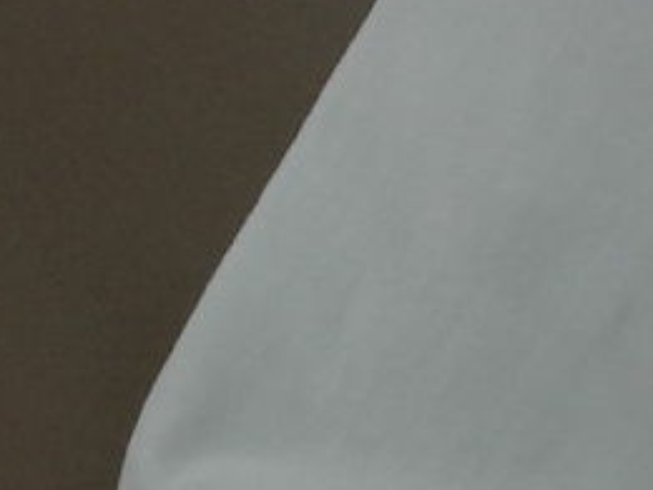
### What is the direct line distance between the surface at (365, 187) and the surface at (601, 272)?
That's roughly 0.040 metres.

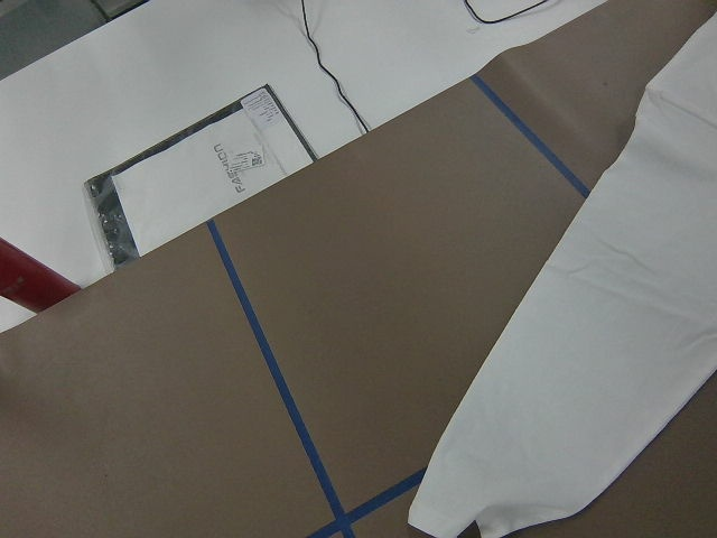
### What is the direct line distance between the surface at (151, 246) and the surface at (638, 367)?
That's roughly 0.676 metres.

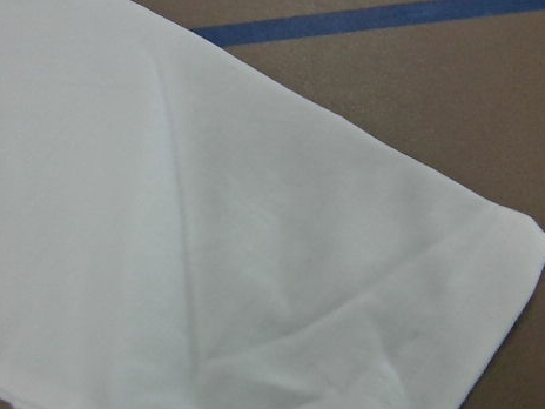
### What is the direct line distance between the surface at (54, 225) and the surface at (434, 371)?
That's roughly 0.135 metres.

